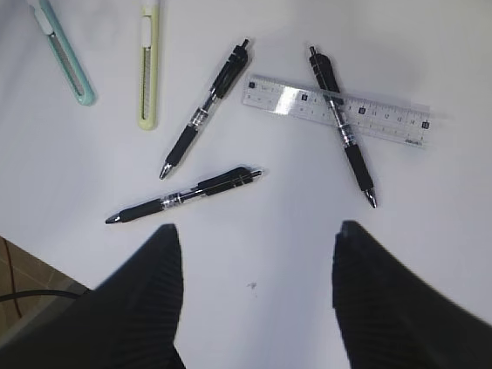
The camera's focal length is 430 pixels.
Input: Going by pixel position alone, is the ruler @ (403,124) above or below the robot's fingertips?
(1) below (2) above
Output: 2
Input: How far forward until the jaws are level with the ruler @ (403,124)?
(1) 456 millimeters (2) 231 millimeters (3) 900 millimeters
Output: 2
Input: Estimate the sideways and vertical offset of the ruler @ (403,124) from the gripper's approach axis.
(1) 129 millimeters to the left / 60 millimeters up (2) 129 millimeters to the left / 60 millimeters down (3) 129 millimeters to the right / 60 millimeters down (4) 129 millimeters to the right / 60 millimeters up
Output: 3
